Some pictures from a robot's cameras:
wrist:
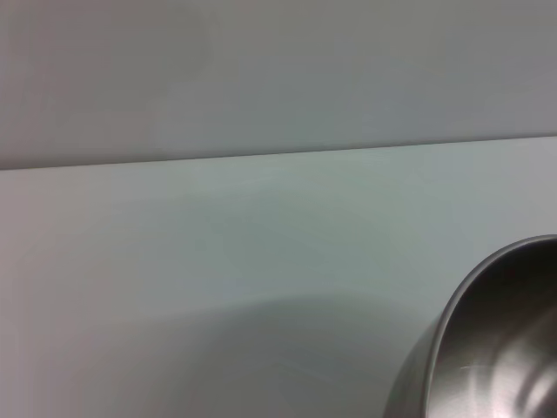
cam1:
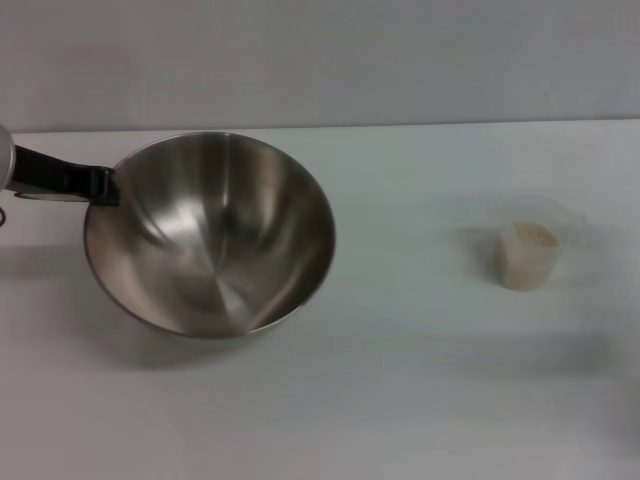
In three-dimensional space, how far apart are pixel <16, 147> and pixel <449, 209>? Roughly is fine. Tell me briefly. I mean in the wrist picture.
Roughly 297 millimetres.
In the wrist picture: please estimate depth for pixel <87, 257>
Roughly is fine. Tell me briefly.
Its depth is about 314 millimetres.
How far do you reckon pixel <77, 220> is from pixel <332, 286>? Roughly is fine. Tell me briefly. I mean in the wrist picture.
~163 millimetres
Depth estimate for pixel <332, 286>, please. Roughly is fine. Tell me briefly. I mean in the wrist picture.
About 334 millimetres from the camera.
